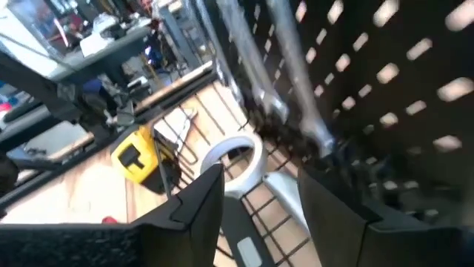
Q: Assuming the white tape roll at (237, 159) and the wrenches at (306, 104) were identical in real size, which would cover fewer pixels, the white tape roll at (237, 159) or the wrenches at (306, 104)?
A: the white tape roll
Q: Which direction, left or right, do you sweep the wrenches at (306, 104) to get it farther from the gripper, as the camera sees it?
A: right
